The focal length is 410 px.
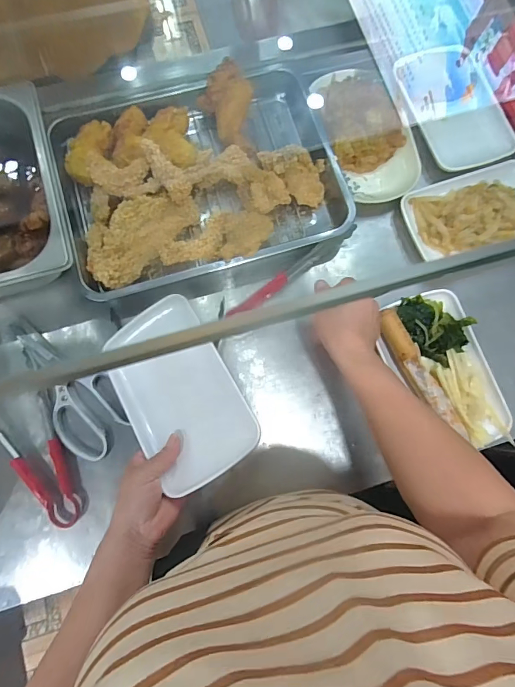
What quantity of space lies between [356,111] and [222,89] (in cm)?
20.6

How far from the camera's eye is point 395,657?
0.588 ft

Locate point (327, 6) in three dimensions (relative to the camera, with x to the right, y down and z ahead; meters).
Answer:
(0.122, -0.587, 0.709)

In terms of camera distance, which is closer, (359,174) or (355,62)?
(359,174)

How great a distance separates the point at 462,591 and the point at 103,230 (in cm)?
52.9

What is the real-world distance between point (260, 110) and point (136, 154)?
210 mm

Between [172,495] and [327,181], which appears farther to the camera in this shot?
[327,181]

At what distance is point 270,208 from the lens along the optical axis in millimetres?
562

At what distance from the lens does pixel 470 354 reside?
0.551 meters

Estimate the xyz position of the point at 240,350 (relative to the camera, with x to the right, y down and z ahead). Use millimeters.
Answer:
(-24, 9, 561)

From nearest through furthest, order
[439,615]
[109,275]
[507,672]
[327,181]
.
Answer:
[507,672] < [439,615] < [109,275] < [327,181]

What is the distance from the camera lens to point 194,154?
571 millimetres

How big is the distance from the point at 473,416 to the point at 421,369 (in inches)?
3.46

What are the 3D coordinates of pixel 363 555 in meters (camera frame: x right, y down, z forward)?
(0.063, 0.125, 0.240)

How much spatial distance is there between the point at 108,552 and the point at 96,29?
776 mm

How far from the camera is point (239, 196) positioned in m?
0.579

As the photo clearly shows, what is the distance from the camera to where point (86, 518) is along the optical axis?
0.517 metres

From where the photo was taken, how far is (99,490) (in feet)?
1.720

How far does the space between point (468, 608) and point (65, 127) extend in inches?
28.06

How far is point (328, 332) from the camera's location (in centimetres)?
45.7

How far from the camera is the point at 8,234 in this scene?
0.545 meters

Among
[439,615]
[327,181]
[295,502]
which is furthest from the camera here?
[327,181]

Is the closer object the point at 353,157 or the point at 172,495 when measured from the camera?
the point at 172,495
